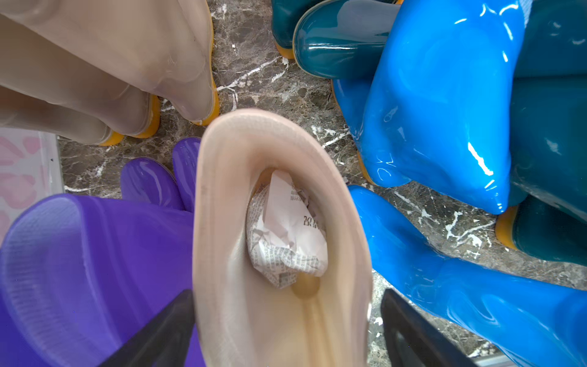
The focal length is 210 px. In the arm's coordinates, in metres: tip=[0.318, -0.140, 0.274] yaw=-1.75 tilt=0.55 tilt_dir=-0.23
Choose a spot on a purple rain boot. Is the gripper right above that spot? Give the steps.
Purple rain boot: at (147, 182)
Going straight down, the gripper lands at: (282, 225)
Gap right in the picture: about -0.212 m
Gap up in the picture: about 0.069 m
Picture right, in the arm's axes = (cos(yaw), sin(yaw)) = (cos(-1.75), sin(-1.75)) = (-0.178, -0.984)
Picture up, in the arm's axes = (-sin(yaw), cos(yaw)) = (0.984, -0.178)
Move = gap right * picture right + gap up * picture up = -0.212 * (-0.178, -0.984) + 0.069 * (0.984, -0.178) = (0.106, 0.196) m
Goal = tip + move = (0.318, -0.140) + (0.106, 0.196) = (0.424, 0.056) m
Length of the move = sqrt(0.106^2 + 0.196^2) = 0.223 m
Lined up (within 0.02 m)? 0.223 >= 0.02, so no
